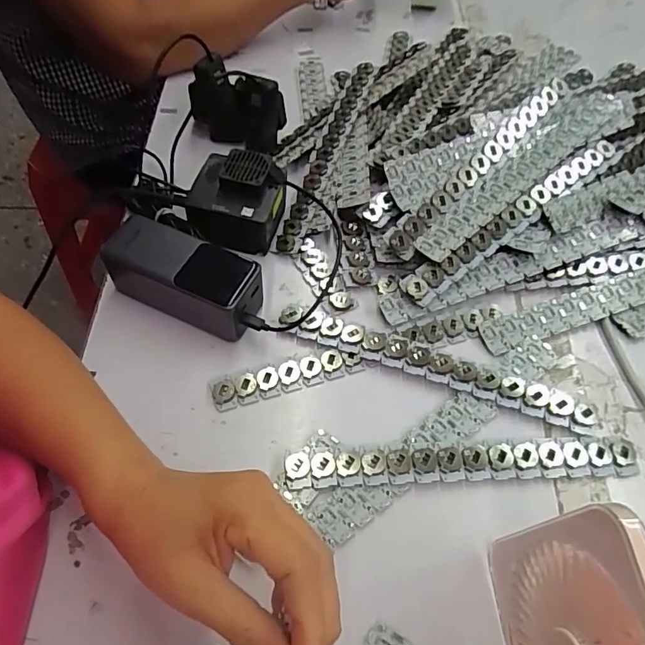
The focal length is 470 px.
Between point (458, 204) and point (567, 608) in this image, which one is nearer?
point (567, 608)

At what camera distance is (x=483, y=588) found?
30.2 cm

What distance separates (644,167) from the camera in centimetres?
49.8

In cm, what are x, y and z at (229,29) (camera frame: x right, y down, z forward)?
(-12.1, -35.6, 61.9)

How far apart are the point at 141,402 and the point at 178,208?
0.203 m

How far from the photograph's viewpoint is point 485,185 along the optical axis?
0.455m

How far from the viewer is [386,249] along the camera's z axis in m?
0.435

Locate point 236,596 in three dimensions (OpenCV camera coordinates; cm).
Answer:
(-4.0, 12.8, 19.9)

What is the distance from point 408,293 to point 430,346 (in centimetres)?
4.8

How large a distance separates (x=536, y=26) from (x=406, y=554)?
68.4 centimetres

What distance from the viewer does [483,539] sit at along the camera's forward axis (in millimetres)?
321

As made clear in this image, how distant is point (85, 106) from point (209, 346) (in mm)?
546

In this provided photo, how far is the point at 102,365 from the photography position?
0.358 meters

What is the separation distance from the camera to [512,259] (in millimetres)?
435

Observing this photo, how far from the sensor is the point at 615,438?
366 mm

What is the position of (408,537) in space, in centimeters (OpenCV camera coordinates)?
(5.7, 14.9, 31.3)

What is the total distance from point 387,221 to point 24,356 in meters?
0.320

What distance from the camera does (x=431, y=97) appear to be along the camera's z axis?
552mm

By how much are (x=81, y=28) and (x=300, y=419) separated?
53.5 centimetres

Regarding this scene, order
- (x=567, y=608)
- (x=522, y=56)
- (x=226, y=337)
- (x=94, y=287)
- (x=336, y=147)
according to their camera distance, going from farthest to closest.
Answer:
1. (x=94, y=287)
2. (x=522, y=56)
3. (x=336, y=147)
4. (x=226, y=337)
5. (x=567, y=608)

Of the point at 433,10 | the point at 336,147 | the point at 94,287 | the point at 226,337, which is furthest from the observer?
the point at 94,287

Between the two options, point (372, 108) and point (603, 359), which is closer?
point (603, 359)

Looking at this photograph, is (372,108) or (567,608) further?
(372,108)
